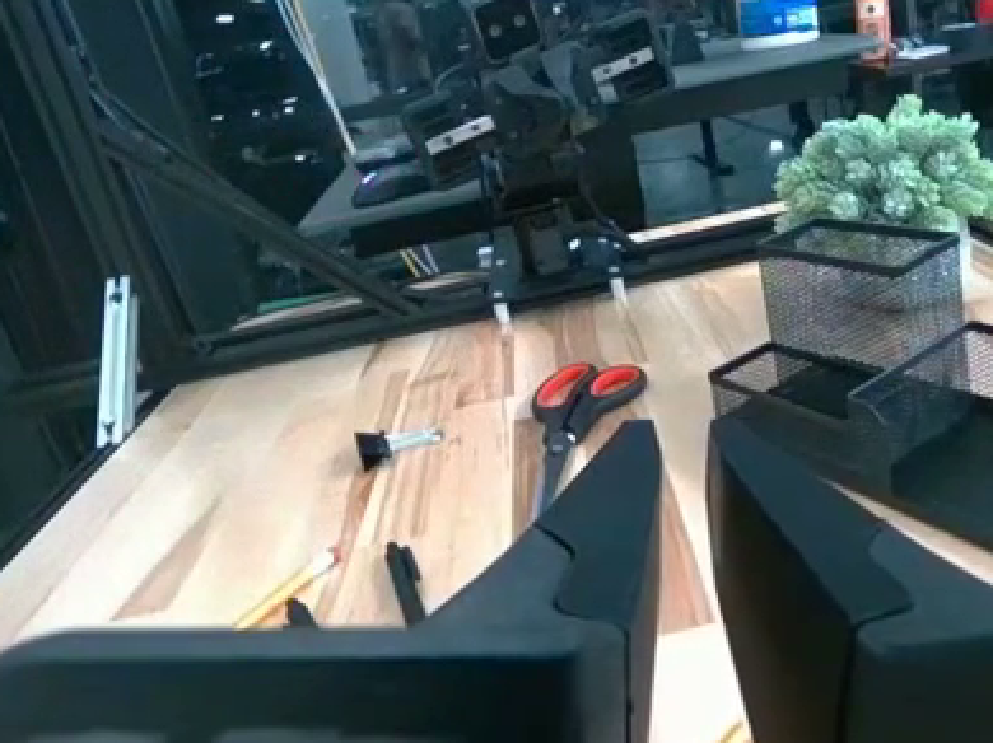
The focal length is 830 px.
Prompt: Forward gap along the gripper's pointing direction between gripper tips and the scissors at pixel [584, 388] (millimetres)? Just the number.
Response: 406

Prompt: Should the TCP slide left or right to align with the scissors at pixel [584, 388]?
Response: left

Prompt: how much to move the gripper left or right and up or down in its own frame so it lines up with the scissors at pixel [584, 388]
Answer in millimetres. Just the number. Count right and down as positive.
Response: -32, 190

